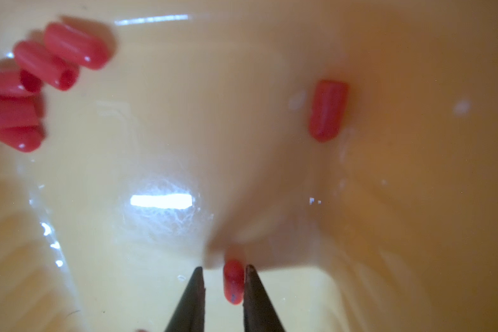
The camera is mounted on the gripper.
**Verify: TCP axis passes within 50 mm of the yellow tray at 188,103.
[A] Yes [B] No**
B

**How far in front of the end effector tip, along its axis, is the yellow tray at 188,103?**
15 mm

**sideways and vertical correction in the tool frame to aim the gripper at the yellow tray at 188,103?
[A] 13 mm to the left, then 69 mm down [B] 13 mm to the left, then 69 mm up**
B

